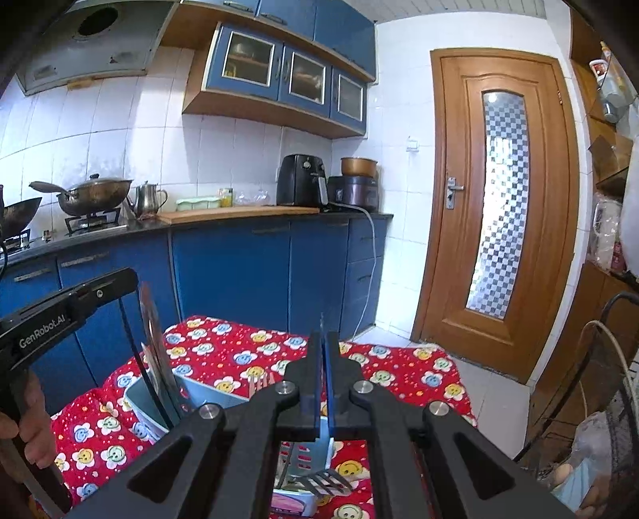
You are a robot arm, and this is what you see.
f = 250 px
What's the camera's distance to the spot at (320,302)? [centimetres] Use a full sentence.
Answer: The spot at (320,302) has a depth from the camera of 121.0 cm.
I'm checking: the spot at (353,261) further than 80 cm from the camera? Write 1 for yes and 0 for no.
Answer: 1
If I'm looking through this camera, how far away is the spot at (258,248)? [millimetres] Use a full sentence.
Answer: In camera coordinates, the spot at (258,248) has a depth of 863 mm.
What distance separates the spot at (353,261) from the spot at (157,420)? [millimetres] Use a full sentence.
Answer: The straight-line distance between the spot at (353,261) and the spot at (157,420) is 1206 mm.
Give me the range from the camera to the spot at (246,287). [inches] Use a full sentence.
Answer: The spot at (246,287) has a depth from the camera of 34.1 in.
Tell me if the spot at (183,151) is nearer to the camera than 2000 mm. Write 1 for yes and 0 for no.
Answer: 1
